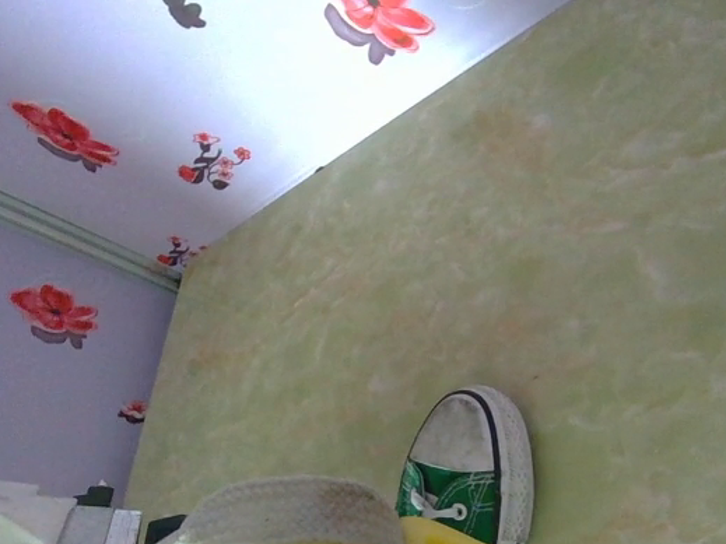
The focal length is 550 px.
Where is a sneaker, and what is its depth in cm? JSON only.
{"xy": [467, 476], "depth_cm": 31.4}
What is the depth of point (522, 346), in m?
0.370
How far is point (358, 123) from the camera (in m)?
0.604
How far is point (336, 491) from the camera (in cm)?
7.8
